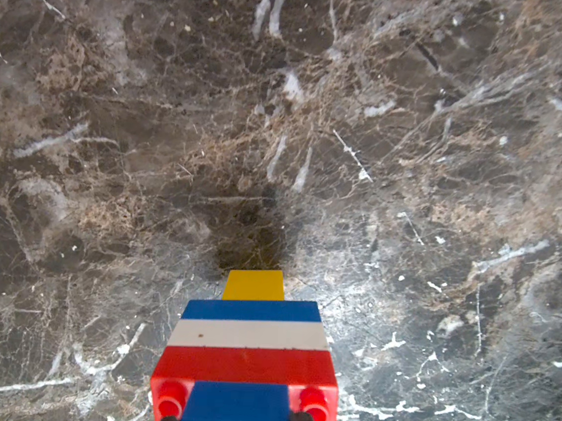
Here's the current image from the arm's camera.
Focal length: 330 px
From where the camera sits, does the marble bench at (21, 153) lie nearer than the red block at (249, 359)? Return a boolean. false
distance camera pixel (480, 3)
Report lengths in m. Pixel (480, 3) appears at a camera distance of 0.185 metres.
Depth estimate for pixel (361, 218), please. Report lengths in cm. The distance between the lens and pixel (361, 218) is 20.0 centimetres.
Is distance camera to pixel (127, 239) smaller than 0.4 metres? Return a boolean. true
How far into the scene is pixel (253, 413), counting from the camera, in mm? From where the picture was taken, pixel (253, 413) is about 89 millimetres away.
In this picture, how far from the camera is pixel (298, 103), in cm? From where the picture was taken, pixel (298, 103) is about 18.5 centimetres away.
